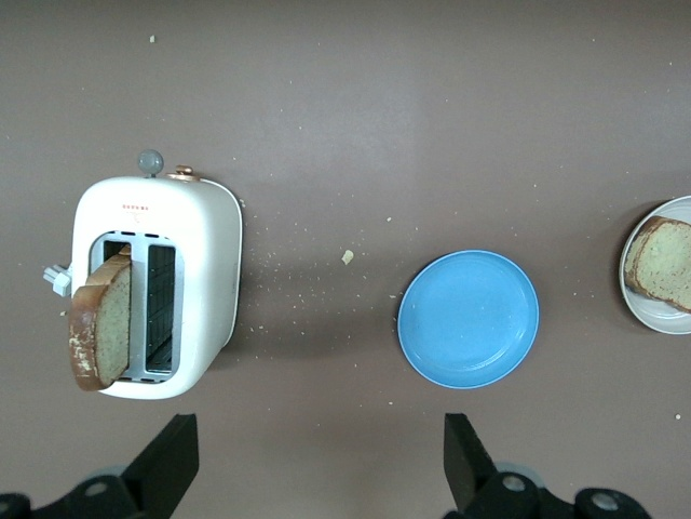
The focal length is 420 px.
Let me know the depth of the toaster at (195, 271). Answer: Depth: 0.399 m.
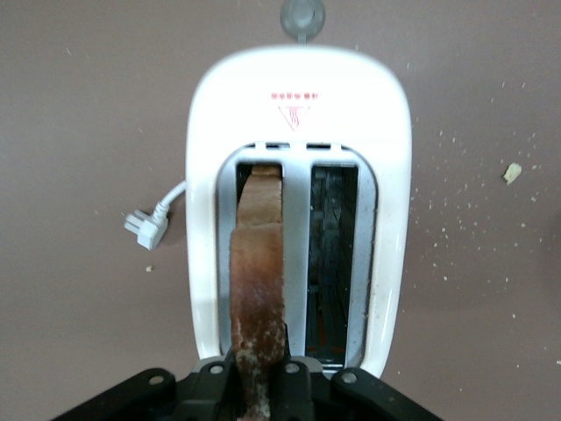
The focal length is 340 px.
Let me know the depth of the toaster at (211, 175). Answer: Depth: 0.186 m.
